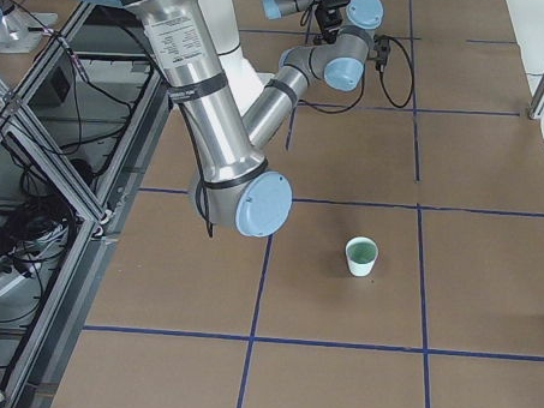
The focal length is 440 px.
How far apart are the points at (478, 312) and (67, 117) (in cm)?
245.9
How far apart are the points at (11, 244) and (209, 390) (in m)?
1.56
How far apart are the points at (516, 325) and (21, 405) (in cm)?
185.1
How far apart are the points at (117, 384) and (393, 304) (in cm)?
64.2
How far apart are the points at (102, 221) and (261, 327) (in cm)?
150.4
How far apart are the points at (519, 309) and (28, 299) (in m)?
1.91
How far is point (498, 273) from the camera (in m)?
1.12
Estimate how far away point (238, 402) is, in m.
0.94
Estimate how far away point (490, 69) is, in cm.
158.9
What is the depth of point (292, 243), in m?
1.17
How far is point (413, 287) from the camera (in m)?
1.10
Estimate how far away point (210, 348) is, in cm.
100.9
